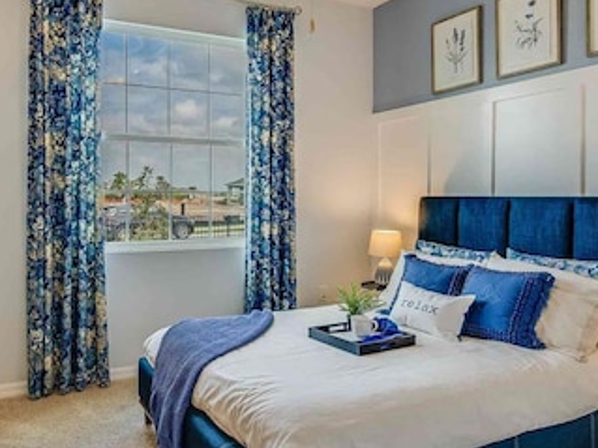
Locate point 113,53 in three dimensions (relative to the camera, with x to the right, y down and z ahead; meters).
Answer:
(-1.30, -1.18, 3.59)

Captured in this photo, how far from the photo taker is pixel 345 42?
4.53 metres

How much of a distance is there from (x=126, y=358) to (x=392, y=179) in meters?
2.51

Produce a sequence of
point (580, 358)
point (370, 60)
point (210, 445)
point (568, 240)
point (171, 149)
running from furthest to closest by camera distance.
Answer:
point (370, 60), point (171, 149), point (568, 240), point (580, 358), point (210, 445)

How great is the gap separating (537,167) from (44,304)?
3.16 meters

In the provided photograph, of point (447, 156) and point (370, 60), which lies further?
point (370, 60)

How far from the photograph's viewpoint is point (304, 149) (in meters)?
4.32

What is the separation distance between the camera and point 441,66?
13.3 feet

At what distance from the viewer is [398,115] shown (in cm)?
437

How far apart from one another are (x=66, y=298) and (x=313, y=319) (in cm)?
159

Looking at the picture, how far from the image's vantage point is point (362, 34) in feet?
15.2

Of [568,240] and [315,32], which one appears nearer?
[568,240]

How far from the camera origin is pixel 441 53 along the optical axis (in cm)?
404

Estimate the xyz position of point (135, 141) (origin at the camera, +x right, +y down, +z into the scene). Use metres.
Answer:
(-1.18, -0.59, 3.69)

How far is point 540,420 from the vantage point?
2.20 meters

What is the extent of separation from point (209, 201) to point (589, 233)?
2.45m

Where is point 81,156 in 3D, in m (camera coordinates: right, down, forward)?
(-1.41, -0.44, 3.30)

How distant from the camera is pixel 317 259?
4.40m

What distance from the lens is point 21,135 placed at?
322 cm

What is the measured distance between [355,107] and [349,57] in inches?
16.5

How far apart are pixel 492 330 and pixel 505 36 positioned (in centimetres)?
202

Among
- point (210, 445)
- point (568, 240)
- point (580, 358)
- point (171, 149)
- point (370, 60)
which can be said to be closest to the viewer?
point (210, 445)
